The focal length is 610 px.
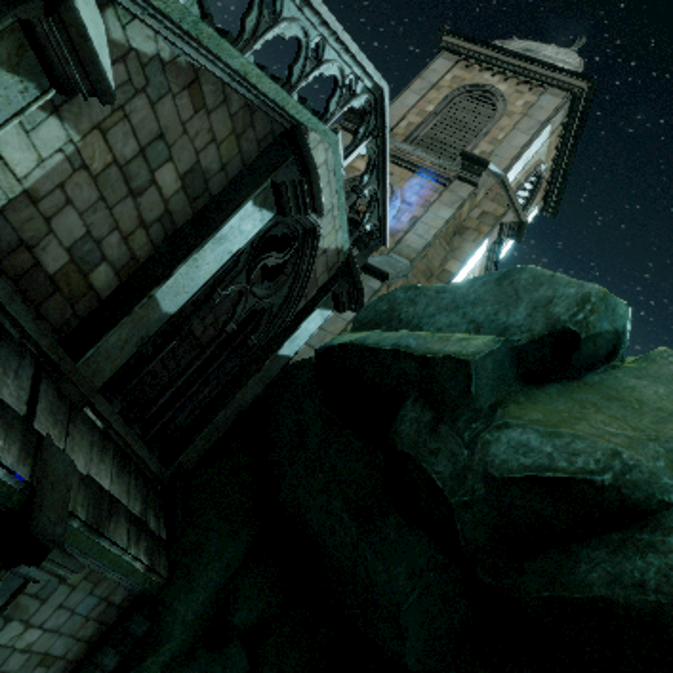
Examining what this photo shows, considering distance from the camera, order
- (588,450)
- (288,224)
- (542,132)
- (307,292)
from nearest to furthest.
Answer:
(588,450)
(288,224)
(307,292)
(542,132)

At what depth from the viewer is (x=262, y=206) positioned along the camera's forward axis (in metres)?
8.58

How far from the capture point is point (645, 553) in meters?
5.60

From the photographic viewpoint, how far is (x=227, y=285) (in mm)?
9420

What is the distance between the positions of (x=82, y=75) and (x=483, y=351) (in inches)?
190

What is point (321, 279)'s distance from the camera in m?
11.4

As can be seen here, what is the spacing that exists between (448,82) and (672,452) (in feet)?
62.0

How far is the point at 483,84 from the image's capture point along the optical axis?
2198 cm

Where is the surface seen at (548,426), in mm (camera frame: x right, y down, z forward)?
(2367, 1026, 6716)

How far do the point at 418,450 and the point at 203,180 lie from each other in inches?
171

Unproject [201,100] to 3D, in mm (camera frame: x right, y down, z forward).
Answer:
(-1545, -2643, 7487)

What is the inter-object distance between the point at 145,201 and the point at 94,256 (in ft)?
2.93

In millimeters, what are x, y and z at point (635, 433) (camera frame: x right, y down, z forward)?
(3178, 1055, 6366)

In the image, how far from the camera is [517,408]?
7126mm

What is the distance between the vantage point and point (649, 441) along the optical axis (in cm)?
622

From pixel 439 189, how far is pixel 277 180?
35.4 ft

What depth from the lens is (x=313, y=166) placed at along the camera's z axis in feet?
27.5

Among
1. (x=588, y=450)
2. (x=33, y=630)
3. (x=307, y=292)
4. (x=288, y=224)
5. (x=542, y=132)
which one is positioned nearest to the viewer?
(x=588, y=450)

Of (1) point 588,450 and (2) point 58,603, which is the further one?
(2) point 58,603

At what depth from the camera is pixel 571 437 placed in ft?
21.3

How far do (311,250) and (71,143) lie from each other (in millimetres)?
4964

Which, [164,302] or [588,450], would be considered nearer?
[588,450]

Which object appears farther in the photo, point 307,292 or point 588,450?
point 307,292
